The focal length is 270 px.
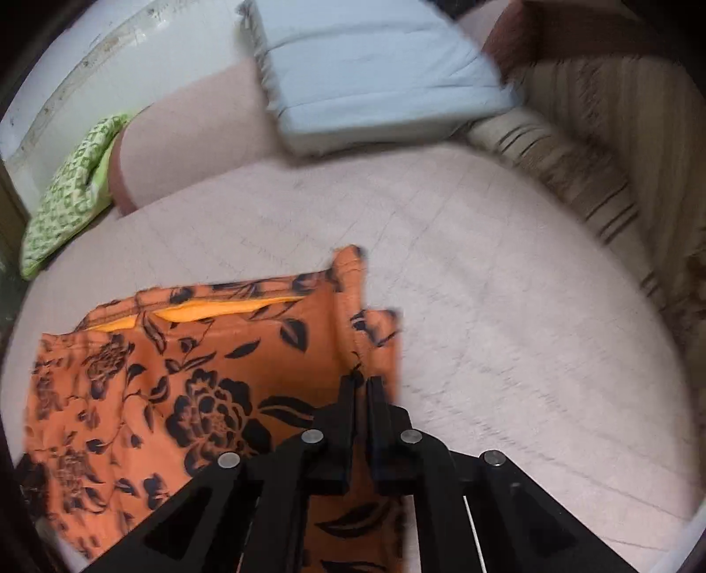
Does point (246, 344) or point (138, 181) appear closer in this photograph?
point (246, 344)

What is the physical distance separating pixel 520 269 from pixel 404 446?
0.607ft

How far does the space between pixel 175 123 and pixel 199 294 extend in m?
0.42

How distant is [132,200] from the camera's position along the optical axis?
16.09 inches

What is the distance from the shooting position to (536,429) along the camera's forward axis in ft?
0.41

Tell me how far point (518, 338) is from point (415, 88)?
32.7 centimetres

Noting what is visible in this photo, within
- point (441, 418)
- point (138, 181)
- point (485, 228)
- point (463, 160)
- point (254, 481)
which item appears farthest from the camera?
point (138, 181)

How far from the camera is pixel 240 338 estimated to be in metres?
0.17

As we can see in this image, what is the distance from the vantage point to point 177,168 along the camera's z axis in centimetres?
38.5

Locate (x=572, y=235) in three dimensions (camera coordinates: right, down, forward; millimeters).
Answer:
(227, -75, 208)

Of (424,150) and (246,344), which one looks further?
(424,150)

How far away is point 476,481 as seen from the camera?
0.06 metres

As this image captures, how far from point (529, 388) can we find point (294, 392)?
0.473 feet

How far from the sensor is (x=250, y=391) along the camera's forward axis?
14.4 centimetres

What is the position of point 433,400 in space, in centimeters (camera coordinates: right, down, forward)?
(4.6, 5.5, 14.8)

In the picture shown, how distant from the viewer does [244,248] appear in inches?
9.75

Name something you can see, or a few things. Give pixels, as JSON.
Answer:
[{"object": "striped bolster", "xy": [574, 176]}]

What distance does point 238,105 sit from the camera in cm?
33.8
